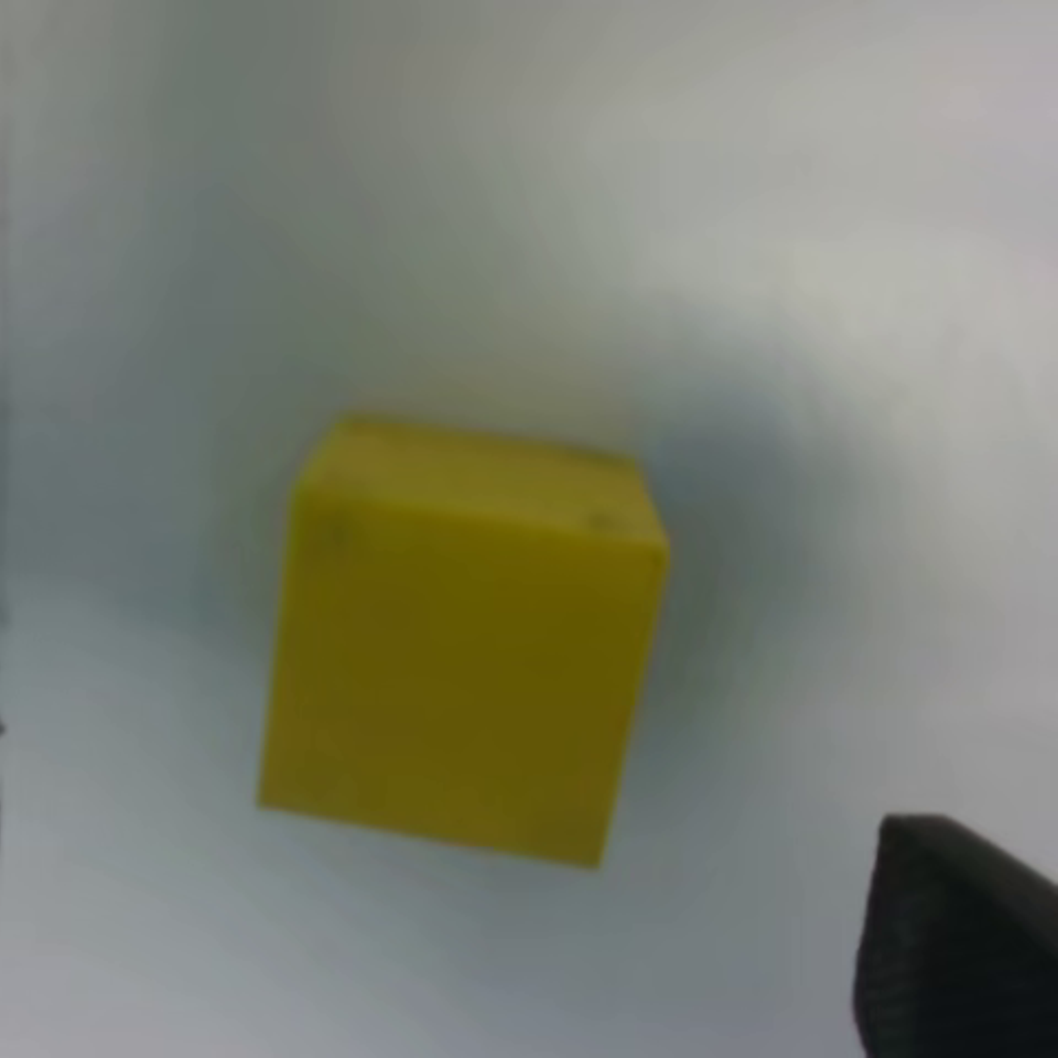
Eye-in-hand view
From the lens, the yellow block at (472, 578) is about 15.2 centimeters away.
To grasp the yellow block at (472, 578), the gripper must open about 4.3 centimeters.
